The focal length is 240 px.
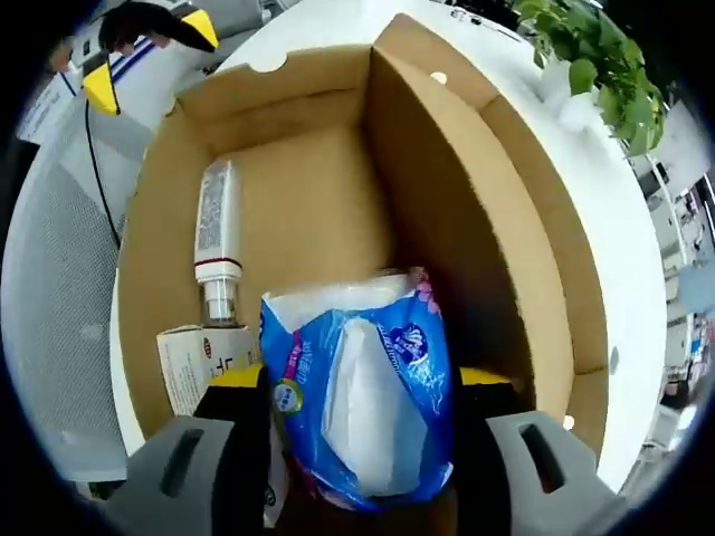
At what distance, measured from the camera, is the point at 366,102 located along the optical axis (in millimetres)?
161

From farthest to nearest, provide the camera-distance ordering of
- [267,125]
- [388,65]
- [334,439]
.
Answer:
[267,125]
[388,65]
[334,439]

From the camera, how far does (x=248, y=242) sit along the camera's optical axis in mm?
159

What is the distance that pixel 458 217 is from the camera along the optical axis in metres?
0.094

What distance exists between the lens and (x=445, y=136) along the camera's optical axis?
8.7 cm

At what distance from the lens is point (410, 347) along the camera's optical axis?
91 mm

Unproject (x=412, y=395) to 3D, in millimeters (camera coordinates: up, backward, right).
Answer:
(-53, -82, 22)

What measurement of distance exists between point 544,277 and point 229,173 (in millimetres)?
216

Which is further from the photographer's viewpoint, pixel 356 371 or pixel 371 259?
pixel 371 259

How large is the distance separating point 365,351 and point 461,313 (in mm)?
49

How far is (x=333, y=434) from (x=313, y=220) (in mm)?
136

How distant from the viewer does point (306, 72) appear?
4.87 inches

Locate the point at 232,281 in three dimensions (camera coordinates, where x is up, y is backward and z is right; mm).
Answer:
(-11, -133, -79)

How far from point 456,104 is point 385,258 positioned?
0.135 meters

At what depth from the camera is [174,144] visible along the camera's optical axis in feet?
0.356

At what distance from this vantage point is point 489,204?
80mm

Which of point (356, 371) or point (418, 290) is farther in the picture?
point (418, 290)

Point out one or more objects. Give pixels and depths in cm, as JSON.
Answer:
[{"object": "tube", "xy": [216, 240], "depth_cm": 12.6}, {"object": "tissue pack", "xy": [363, 391], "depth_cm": 8.7}]
